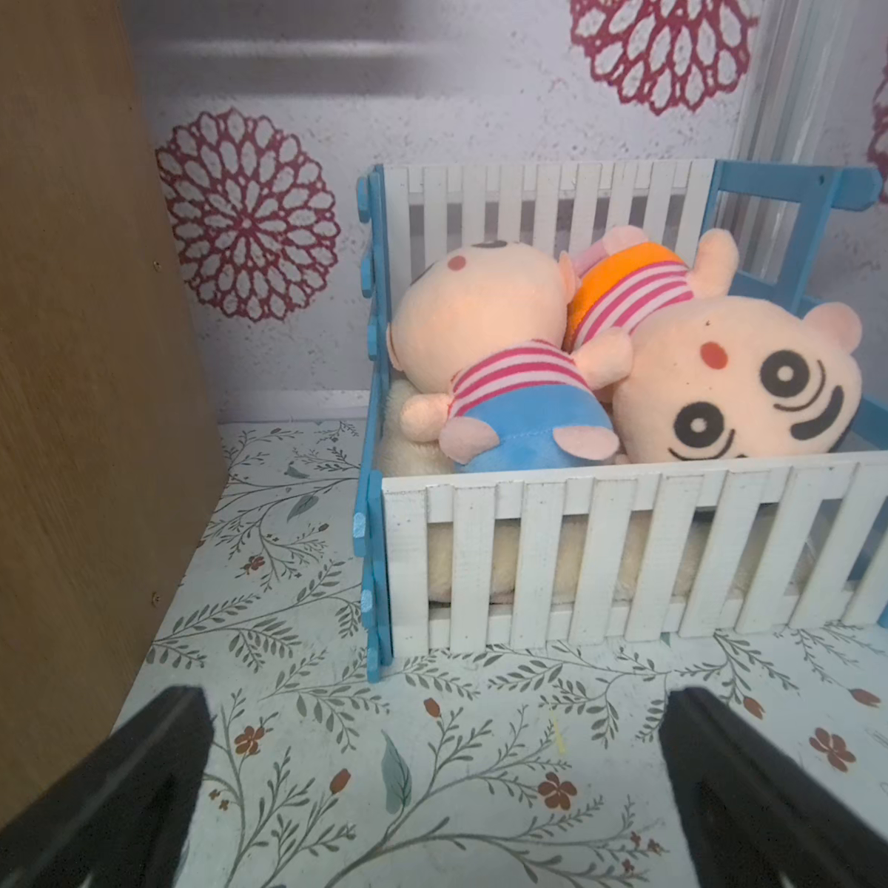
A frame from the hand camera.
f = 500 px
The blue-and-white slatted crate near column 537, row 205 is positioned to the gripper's right.
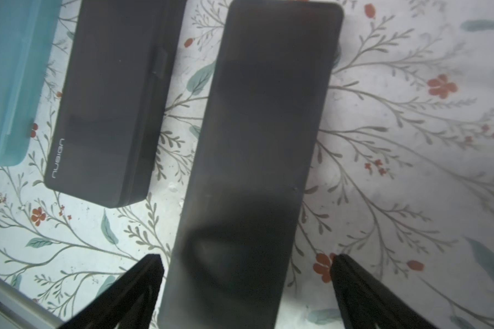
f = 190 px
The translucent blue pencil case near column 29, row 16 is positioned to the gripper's left.
